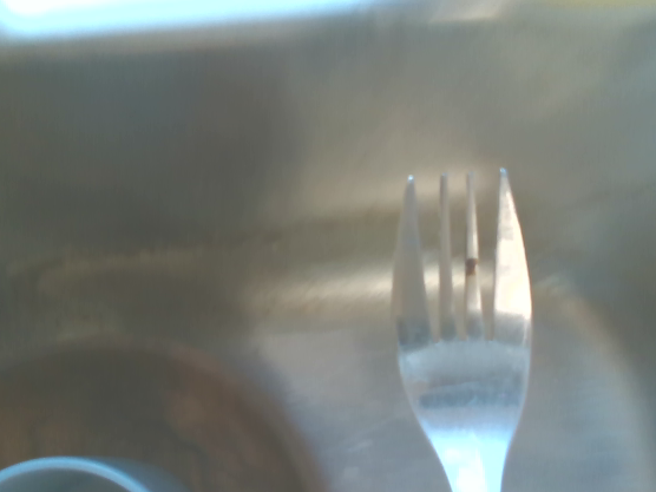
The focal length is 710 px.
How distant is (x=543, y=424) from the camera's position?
32.9 centimetres

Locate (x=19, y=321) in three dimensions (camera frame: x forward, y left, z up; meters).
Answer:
(0.336, 0.144, -0.035)

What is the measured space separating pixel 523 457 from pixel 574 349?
2.15 inches

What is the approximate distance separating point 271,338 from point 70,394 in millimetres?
90

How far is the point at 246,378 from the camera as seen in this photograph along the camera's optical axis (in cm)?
33.2

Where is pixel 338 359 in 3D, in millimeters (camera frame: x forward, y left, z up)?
(332, -5, -53)

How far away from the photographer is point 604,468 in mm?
323

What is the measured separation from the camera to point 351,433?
325 millimetres

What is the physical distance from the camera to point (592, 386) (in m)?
0.332

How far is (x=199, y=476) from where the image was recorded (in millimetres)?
307

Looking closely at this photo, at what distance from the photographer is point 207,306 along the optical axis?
1.109 ft

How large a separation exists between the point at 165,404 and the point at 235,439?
0.110ft

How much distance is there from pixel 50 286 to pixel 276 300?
0.107 metres

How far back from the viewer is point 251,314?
33.7 cm

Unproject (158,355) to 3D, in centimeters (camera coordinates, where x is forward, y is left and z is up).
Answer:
(30.7, 7.2, -4.7)

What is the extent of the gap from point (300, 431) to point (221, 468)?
0.040m

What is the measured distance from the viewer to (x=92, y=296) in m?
0.338

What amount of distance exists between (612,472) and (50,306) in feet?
0.875
